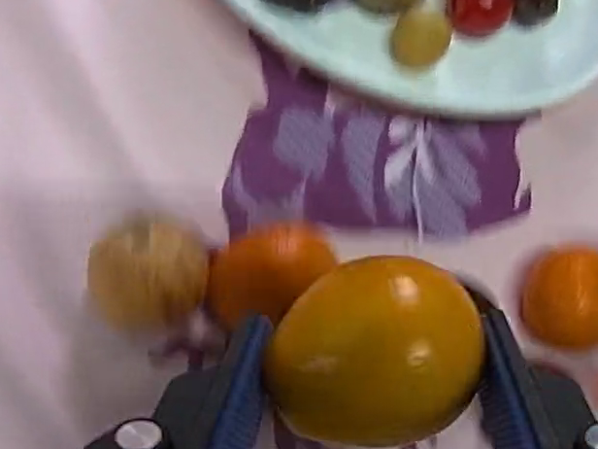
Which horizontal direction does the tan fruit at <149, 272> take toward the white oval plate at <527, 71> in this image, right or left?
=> Right.
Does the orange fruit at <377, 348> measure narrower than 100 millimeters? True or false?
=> True.
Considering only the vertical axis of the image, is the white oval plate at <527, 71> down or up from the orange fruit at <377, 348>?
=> Up.
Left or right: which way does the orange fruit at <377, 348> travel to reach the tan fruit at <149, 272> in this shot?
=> Left.
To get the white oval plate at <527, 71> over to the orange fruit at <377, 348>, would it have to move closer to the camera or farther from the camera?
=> Closer.
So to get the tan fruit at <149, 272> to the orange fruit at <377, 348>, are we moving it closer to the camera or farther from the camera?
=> Closer.
